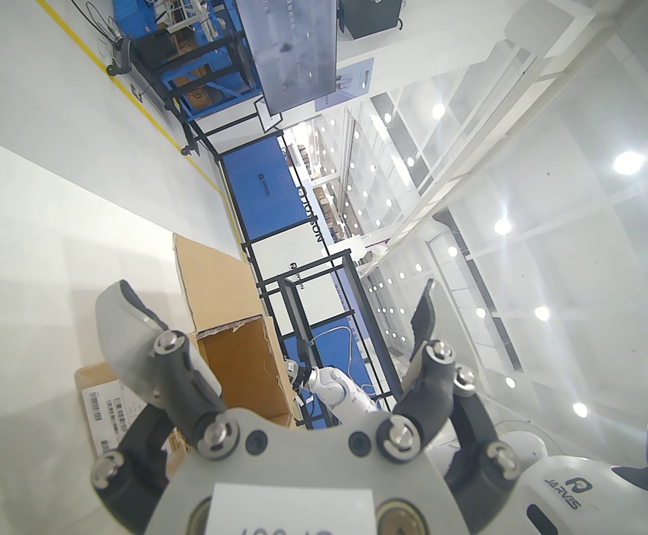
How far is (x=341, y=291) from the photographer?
3.38m

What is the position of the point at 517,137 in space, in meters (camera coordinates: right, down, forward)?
(3.781, -2.459, 4.151)

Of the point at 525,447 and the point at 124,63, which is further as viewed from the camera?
the point at 124,63

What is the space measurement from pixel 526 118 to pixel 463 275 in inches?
122.62

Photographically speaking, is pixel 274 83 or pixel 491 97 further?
pixel 491 97

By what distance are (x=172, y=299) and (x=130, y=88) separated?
2427mm

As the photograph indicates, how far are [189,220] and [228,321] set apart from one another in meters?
2.21

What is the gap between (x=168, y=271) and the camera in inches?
20.89

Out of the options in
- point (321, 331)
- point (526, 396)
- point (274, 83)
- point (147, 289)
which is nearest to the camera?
point (147, 289)

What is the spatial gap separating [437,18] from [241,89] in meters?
2.85

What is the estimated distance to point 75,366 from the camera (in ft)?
0.88

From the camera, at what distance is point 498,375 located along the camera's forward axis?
4929 mm

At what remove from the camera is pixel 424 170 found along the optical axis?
4920 millimetres

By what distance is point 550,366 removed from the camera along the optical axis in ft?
13.71

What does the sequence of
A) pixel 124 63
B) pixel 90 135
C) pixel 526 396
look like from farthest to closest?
pixel 526 396 > pixel 124 63 > pixel 90 135

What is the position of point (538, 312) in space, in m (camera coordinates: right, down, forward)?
(4.171, 0.731, 4.198)

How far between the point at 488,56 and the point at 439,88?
0.83 metres

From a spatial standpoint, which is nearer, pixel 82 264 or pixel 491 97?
pixel 82 264

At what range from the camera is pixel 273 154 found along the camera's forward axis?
371.6 centimetres

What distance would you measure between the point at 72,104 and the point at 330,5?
6.673 feet

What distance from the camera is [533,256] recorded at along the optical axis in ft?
13.51

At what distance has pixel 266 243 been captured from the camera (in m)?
3.53

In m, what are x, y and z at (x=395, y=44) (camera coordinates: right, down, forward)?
(1.124, -2.983, 3.005)
